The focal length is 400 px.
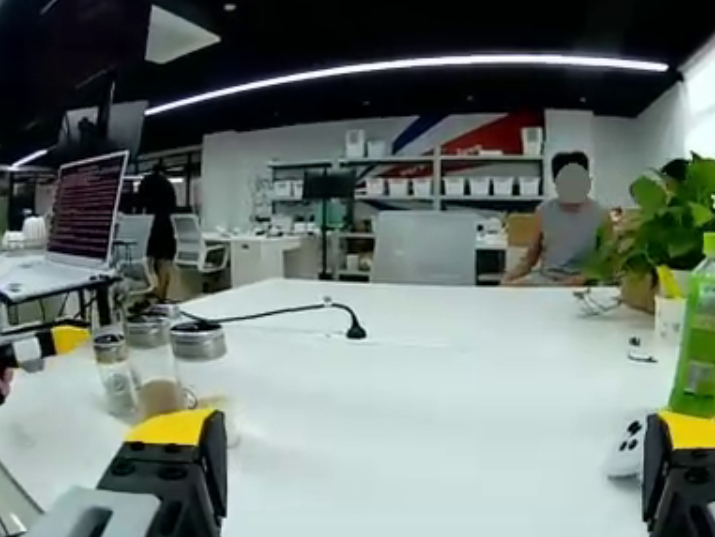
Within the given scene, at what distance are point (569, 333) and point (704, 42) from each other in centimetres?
382.8

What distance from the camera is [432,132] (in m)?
5.301

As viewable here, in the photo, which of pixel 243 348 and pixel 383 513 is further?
pixel 243 348

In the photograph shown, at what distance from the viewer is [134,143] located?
177.3 cm

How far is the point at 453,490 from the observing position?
0.955 ft

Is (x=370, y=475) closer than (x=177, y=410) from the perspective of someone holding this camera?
Yes

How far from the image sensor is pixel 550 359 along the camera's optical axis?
1.874 ft

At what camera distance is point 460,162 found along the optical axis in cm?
516.8

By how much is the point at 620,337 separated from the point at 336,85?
4994 mm

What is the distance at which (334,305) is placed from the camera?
972mm

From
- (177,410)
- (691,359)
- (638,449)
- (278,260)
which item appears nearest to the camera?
(638,449)

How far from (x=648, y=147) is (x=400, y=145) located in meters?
3.541

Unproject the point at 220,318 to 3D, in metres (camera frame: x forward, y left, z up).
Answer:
(0.878, 0.321, -0.117)

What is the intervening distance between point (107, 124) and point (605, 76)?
5002 mm

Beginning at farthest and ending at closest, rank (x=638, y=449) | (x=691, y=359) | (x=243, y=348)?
(x=243, y=348) → (x=691, y=359) → (x=638, y=449)

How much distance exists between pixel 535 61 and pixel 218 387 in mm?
3858

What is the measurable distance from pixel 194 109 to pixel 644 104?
6602mm

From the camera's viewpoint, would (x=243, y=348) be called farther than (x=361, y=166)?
No

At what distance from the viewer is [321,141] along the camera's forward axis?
5.675 metres

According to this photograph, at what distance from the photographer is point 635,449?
0.795ft

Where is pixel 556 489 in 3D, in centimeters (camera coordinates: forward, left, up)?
(26.7, -15.6, -19.3)

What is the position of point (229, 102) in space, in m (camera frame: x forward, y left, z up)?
(5.219, 1.954, 2.336)

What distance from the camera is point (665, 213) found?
0.569 m
